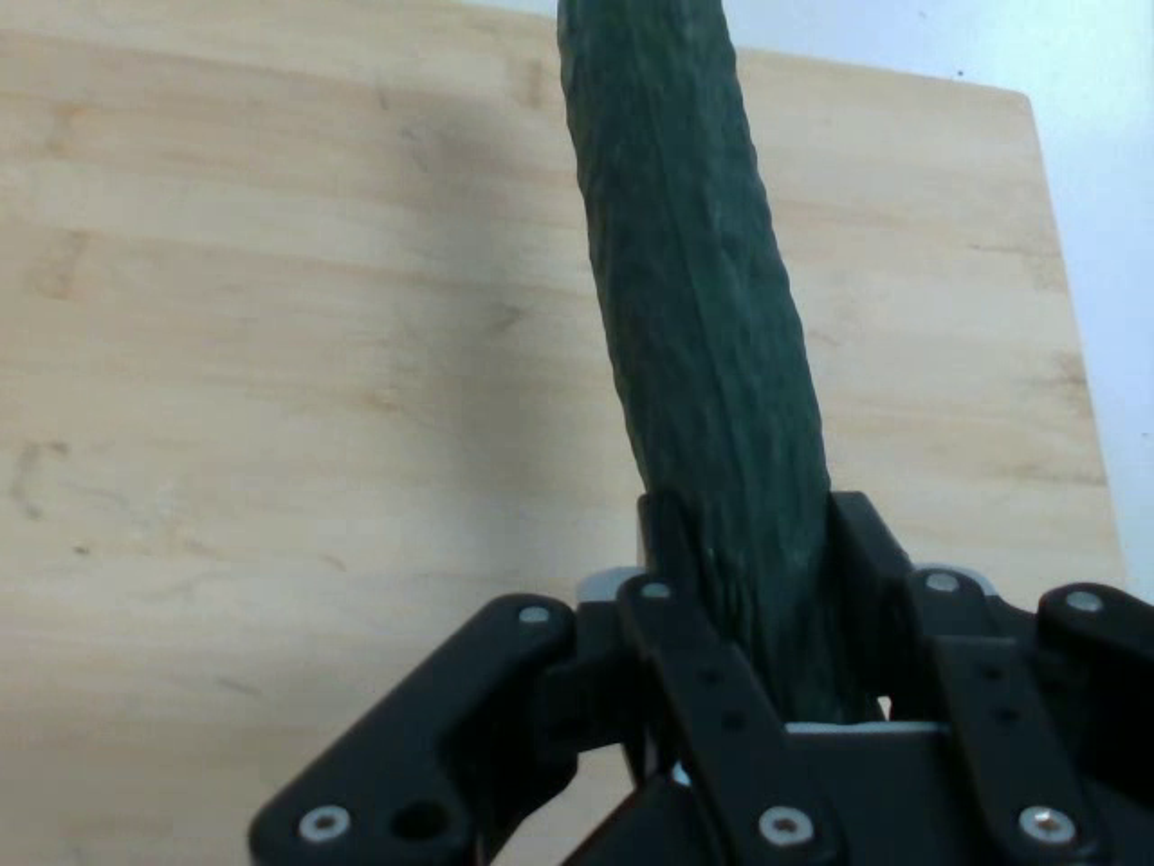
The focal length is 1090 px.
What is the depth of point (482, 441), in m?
0.307
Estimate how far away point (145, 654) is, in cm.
26.2
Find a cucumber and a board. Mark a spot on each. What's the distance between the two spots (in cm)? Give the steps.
Cucumber: at (693, 307), depth ~ 18.8 cm
Board: at (271, 361), depth ~ 30.7 cm
Gap in the image plane ~ 10.6 cm
Depth gap = 30.7 - 18.8 = 11.9 cm
Distance = sqrt(gap in the image plane**2 + depth gap**2) = sqrt(10.6**2 + 11.9**2) = 15.9 cm
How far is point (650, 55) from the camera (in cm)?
20.4
